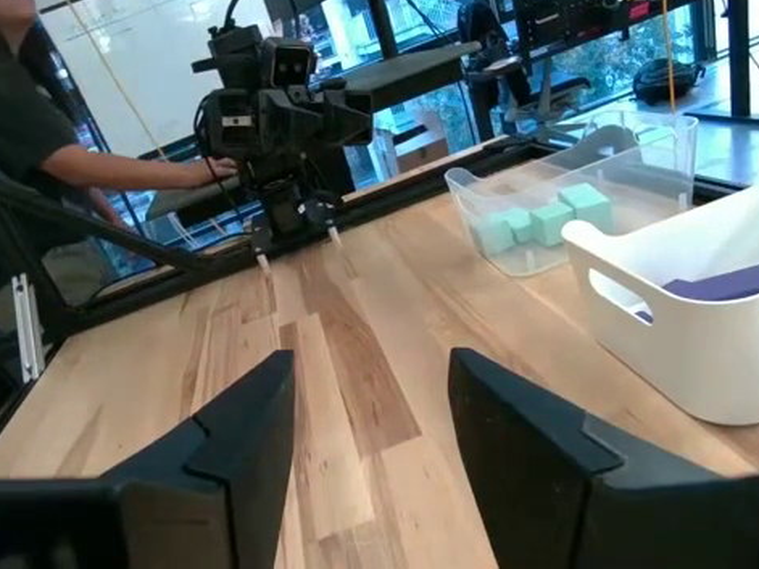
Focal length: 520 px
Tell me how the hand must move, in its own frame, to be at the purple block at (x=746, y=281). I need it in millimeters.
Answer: Right 240 millimeters, then down 54 millimeters, then forward 195 millimeters.
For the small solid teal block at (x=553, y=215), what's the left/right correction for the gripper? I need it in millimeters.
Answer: Right 179 millimeters.
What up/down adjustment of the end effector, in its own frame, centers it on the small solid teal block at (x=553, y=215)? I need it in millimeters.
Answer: Down 48 millimeters.
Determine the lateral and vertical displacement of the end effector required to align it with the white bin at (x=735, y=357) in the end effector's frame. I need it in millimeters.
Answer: Right 179 millimeters, then down 62 millimeters.
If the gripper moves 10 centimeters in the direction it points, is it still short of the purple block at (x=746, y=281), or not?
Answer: Yes.
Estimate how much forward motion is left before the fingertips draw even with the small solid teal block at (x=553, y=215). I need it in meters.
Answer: ~0.336 meters.
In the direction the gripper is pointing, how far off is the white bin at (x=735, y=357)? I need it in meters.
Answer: ~0.117 meters.
